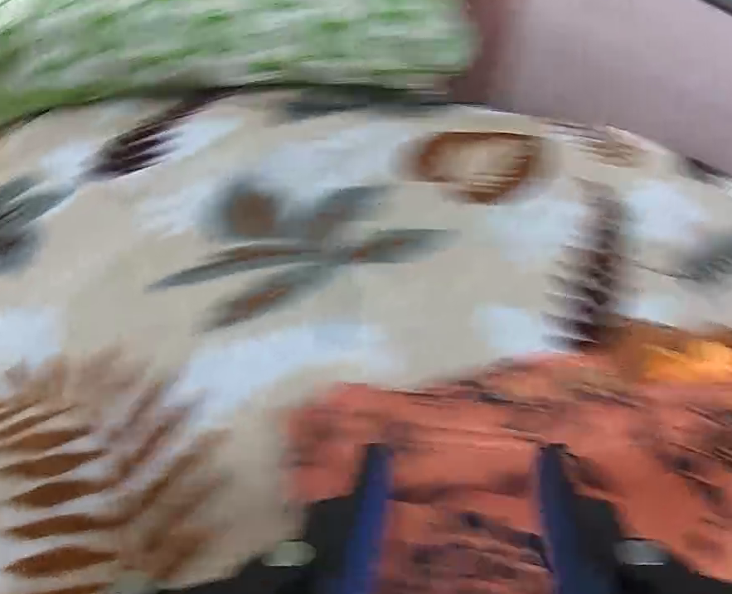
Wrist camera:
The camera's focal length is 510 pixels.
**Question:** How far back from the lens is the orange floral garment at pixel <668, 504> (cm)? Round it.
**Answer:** It's roughly 19 cm from the lens.

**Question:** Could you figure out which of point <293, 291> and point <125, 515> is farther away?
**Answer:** That would be point <293, 291>.

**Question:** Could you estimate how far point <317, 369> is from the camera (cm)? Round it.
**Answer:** I'd say 26 cm.

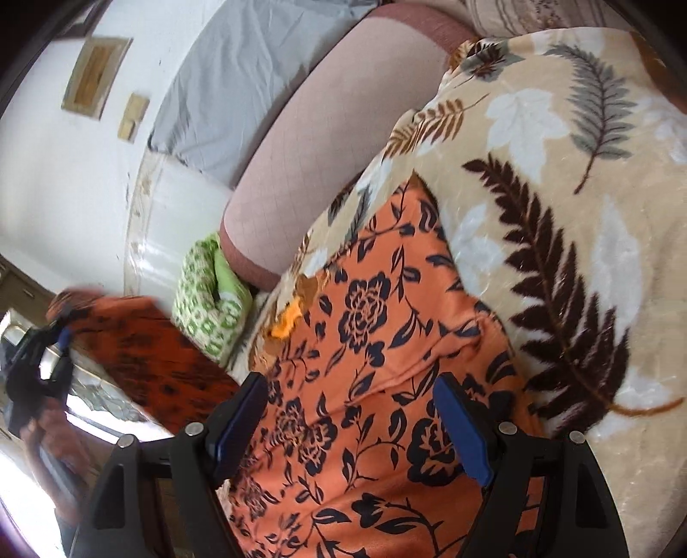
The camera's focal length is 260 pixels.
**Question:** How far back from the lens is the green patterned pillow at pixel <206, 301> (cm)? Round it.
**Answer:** It's roughly 59 cm from the lens.

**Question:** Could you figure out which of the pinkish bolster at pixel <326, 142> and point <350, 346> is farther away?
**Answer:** That would be the pinkish bolster at pixel <326, 142>.

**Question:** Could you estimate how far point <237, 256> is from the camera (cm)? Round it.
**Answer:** I'd say 62 cm.

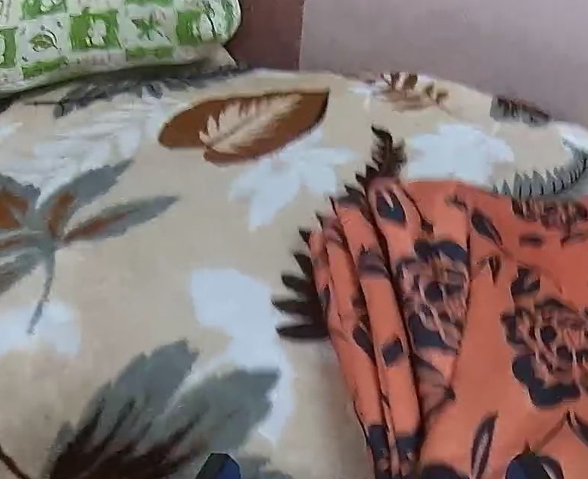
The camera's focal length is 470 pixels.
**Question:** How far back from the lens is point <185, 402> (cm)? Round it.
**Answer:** It's roughly 20 cm from the lens.

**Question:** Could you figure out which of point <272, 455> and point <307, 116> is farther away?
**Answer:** That would be point <307, 116>.

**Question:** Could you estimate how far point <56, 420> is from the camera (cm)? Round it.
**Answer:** I'd say 19 cm.

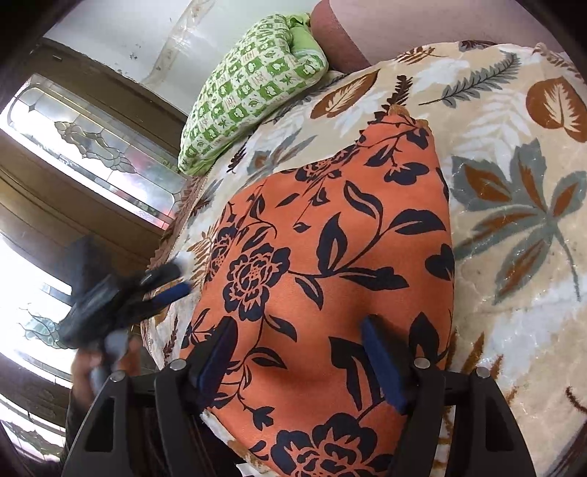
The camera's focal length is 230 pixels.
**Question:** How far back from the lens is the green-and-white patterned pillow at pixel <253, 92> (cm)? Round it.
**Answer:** It's roughly 40 cm from the lens.

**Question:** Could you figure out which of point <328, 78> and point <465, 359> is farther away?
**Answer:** That would be point <328, 78>.

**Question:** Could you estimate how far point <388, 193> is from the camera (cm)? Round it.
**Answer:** I'd say 13 cm.

